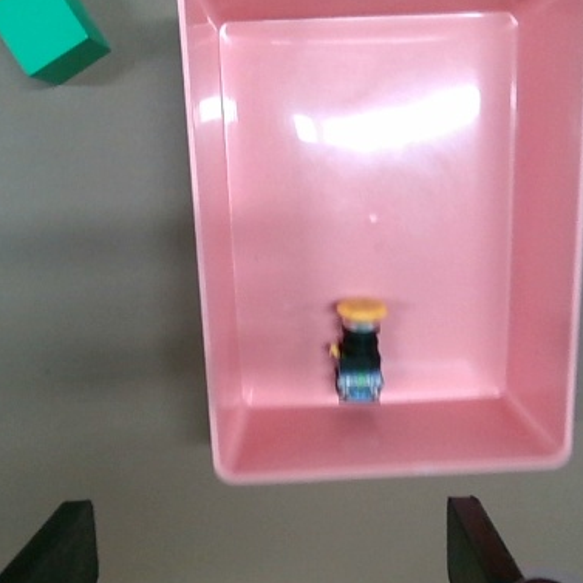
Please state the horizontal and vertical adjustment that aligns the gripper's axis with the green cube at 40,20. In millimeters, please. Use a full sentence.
To center the green cube at 40,20 on the tool axis, the gripper moves 161 millimeters to the left and 207 millimeters up.
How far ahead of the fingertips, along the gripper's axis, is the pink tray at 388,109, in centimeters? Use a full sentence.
Depth-wise, along the approach, the pink tray at 388,109 lies in front of the fingers by 30.0 centimeters.
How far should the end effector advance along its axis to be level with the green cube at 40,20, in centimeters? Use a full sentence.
The gripper's remaining advance to be level with the green cube at 40,20 is 24.6 centimeters.
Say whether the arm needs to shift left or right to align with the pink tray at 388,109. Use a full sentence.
Horizontally, the pink tray at 388,109 is offset from the gripper to the right.
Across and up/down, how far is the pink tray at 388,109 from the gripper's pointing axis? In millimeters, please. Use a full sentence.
In the tool frame, pointing the fingers straight at the pink tray at 388,109 calls for a shift of 71 millimeters to the right and 161 millimeters up.
